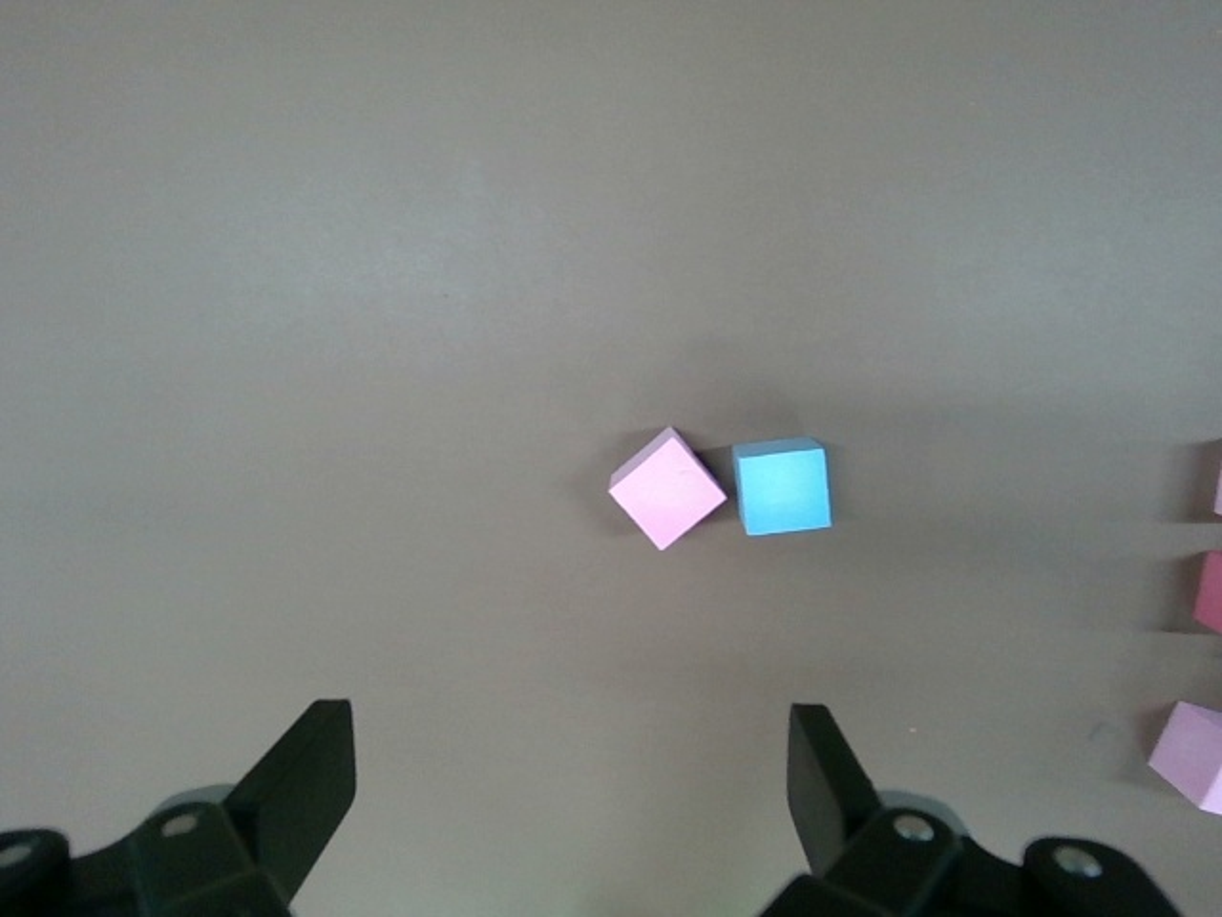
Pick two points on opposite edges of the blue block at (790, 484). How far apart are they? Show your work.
Physical size ≈ 6.6 cm
Endpoints: (737, 492), (827, 480)
Apparent size = √((827 - 737)² + (492 - 480)²) = 91 px
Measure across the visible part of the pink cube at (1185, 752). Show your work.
Physical size ≈ 7.2 cm
Endpoints: (1185, 703), (1185, 795)
Apparent size = 795 - 703 = 92 px
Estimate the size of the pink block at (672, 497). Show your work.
Physical size ≈ 6.6 cm
Endpoints: (637, 455), (694, 524)
Apparent size = √((694 - 637)² + (524 - 455)²) = 89 px
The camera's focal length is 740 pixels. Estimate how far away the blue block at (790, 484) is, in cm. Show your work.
Distance = focal length × physical size / apparent size = 740 × 6.6 / 91 = 53.7 cm
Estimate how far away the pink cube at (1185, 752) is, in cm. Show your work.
Distance = focal length × physical size / apparent size = 740 × 7.2 / 92 = 57.9 cm
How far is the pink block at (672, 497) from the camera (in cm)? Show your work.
Distance = focal length × physical size / apparent size = 740 × 6.6 / 89 = 54.9 cm
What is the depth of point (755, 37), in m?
0.537
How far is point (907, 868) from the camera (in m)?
0.096
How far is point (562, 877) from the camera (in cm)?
67.3
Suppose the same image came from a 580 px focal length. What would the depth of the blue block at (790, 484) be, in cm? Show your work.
Distance = focal length × physical size / apparent size = 580 × 6.6 / 91 = 42.1 cm
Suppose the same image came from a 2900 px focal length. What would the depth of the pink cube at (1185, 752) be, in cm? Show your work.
Distance = focal length × physical size / apparent size = 2900 × 7.2 / 92 = 227.0 cm
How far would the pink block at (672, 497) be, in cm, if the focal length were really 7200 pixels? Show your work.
Distance = focal length × physical size / apparent size = 7200 × 6.6 / 89 = 533.9 cm
